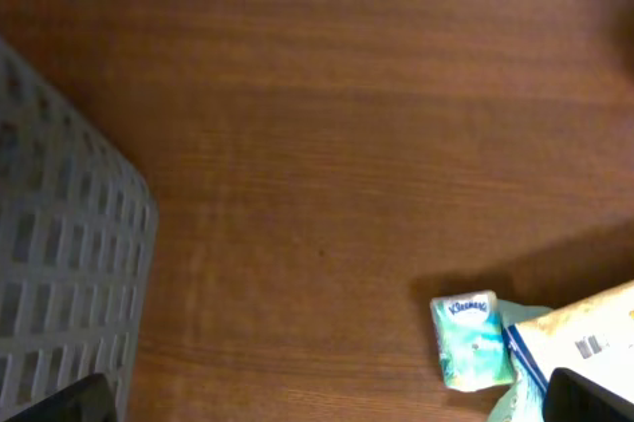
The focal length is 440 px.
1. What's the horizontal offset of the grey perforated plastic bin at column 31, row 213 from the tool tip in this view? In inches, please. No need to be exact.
Approximately 6 inches left.
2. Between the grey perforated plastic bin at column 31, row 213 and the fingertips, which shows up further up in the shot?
The grey perforated plastic bin at column 31, row 213 is further up in the shot.
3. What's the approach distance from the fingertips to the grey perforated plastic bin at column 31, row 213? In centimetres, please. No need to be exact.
Close to 14 centimetres.
